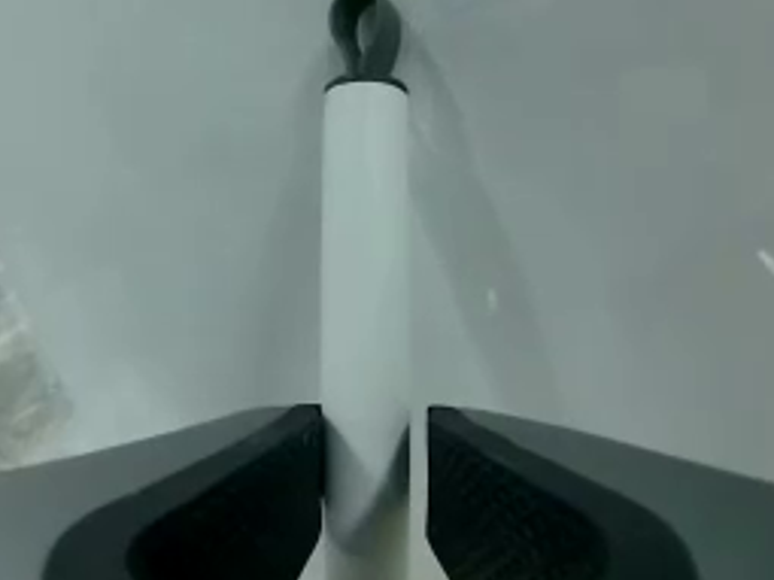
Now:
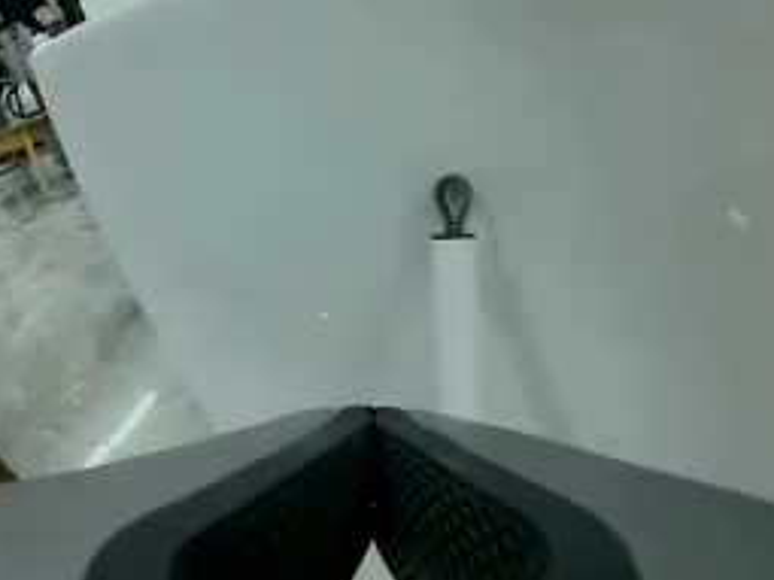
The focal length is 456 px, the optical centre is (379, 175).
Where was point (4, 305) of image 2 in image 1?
out of view
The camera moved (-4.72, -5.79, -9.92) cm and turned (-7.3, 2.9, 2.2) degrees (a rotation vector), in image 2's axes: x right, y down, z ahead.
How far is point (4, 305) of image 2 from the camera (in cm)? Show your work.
Same point in image 1: out of view, so can't triangulate
Depth ≈ 115.8 cm
